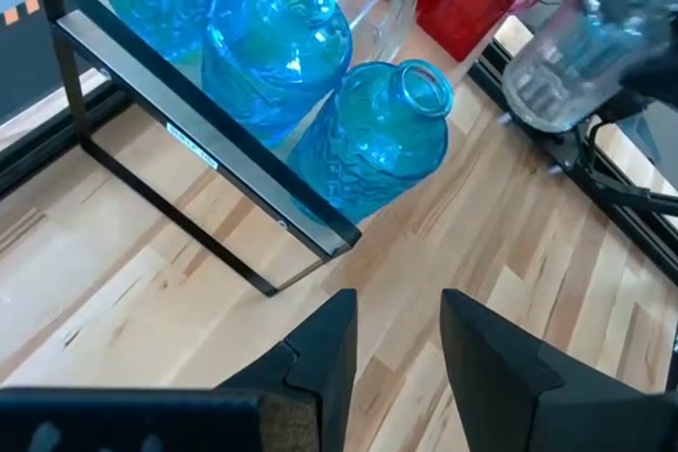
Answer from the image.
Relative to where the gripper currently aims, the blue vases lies 0 centimeters left and 3 centimeters up.
